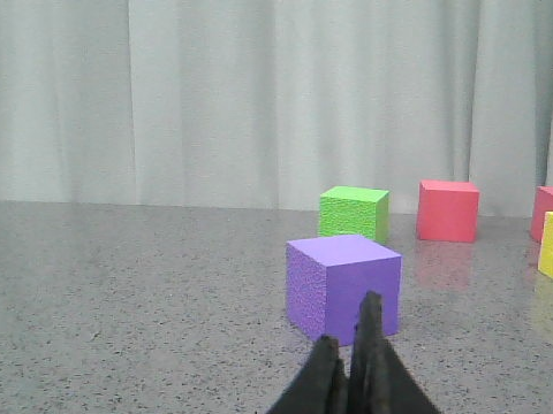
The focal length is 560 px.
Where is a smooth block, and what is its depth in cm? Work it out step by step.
Pixel: (447, 204)
Endpoints: (446, 241), (449, 182)
Apparent span = sqrt((449 - 446)**2 + (241 - 182)**2) = 59 px
Actual span ~ 6.7 cm
Distance from the camera = focal length * actual span / apparent span = 560 * 6.7 / 59 = 63.6 cm
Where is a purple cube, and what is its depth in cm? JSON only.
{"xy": [335, 269], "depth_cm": 35.9}
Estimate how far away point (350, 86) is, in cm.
72.5
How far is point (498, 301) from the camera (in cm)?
47.3
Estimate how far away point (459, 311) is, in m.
0.450
